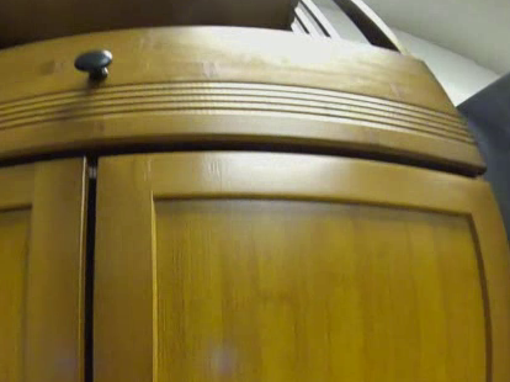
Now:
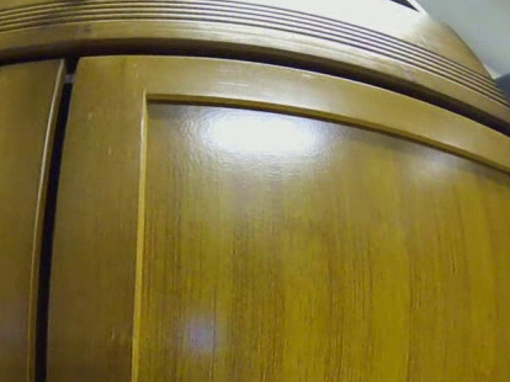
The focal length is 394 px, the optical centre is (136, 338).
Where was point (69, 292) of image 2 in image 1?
[107, 355]
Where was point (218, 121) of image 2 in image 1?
[210, 211]
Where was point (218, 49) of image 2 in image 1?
[209, 141]
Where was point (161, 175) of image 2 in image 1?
[168, 264]
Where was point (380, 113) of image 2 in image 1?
[343, 185]
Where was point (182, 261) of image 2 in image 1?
[187, 330]
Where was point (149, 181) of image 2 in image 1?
[160, 269]
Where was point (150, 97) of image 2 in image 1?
[157, 196]
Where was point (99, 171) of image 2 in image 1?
[122, 263]
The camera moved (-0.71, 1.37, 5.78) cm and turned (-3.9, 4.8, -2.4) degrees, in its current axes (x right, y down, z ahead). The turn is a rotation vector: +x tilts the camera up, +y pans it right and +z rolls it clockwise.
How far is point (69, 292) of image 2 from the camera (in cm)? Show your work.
Same point in image 1: (107, 355)
Lens distortion: too large to triangulate
Estimated depth ≈ 14.0 cm
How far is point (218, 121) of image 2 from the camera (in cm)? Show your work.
Same point in image 1: (210, 211)
Lens distortion: too large to triangulate
Estimated depth ≈ 13.5 cm
